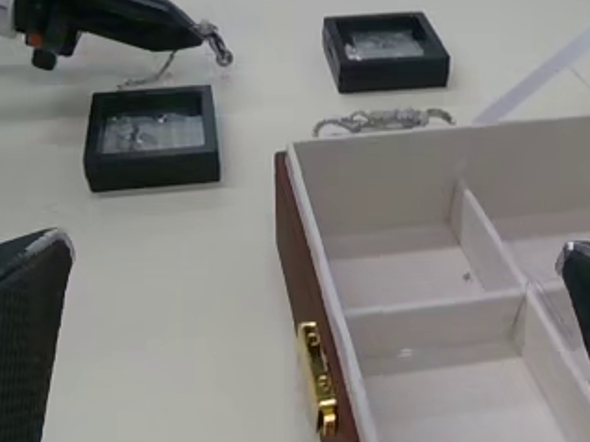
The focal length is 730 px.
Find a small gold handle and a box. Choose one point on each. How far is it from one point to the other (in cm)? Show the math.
Small gold handle: pixel (311, 352), depth: about 22.7 cm
Box: pixel (150, 137), depth: about 40.2 cm
Gap across the image: about 11.3 cm
Depth gap = 40.2 - 22.7 = 17.5 cm
Straight-line distance = sqrt(gap across the image^2 + depth gap^2) = sqrt(11.3^2 + 17.5^2) = 20.8 cm
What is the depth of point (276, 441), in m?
0.26
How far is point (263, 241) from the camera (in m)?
0.34
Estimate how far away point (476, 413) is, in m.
0.26
